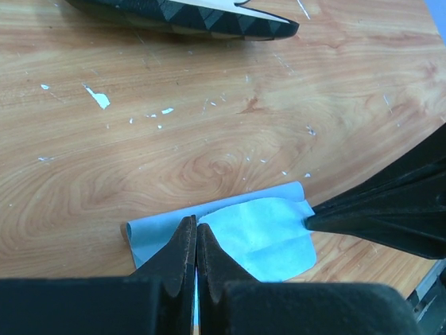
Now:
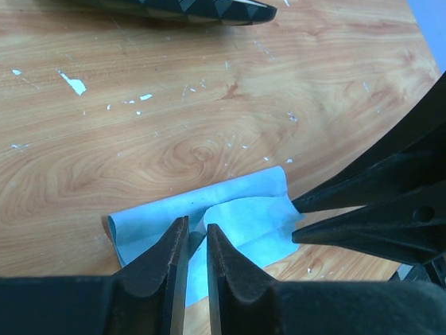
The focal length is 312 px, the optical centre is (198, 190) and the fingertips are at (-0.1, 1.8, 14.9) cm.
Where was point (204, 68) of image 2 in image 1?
[225, 82]
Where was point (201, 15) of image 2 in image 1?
[224, 32]
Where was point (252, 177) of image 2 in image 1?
[270, 191]
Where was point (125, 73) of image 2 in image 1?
[147, 87]
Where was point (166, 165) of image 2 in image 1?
[185, 179]
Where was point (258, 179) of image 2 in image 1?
[276, 193]
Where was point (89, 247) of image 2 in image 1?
[109, 259]
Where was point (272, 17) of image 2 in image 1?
[294, 33]
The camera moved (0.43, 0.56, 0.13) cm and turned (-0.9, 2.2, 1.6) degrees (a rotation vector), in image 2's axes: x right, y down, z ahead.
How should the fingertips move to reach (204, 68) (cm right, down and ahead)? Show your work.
In image 1: (225, 82)
Lens distortion: small
Without the rotation = (225, 82) rotated by (0.9, -2.2, -1.6) degrees = (210, 76)
Disparity in y = 76 − 68 = 8 px, too small to triangulate
Depth by eye ≈ 22.8 cm
Right of the camera = (x − centre x) × depth ÷ focal length = (204 − 198) × 22.8 ÷ 312 = 0.4 cm
Down from the camera = (y − centre y) × depth ÷ focal length = (68 − 190) × 22.8 ÷ 312 = -8.9 cm
Offset = (right, down, depth) − fingertips = (0.4, -8.9, 22.8) − (-0.1, 1.8, 14.9) = (0.5, -10.7, 7.9) cm
Is that point where the fingertips would close? no
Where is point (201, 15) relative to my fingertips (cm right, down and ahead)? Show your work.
In image 1: (224, 32)
Lens distortion: small
Without the rotation = (224, 32) rotated by (0.9, -2.2, -1.6) degrees = (208, 26)
Disparity in y = 26 − 15 = 11 px
Pixels from centre = 26 − 190 = -164 px
Depth = (focal length × move down − pixels from centre × move ahead) ÷ disparity = (312 × 0.56 − (-164) × 0.13) ÷ 11 = (174.72 − (-21.32)) ÷ 11 = 196.04 ÷ 11 = 17.8 cm
Right of the camera = (x − centre x) × depth ÷ focal length = (201 − 198) × 17.8 ÷ 312 = 0.2 cm
Down from the camera = (y − centre y) × depth ÷ focal length = (15 − 190) × 17.8 ÷ 312 = -10.0 cm
Offset = (right, down, depth) − fingertips = (0.2, -10.0, 17.8) − (-0.1, 1.8, 14.9) = (0.3, -11.8, 2.9) cm
Is that point where the fingertips would close? no
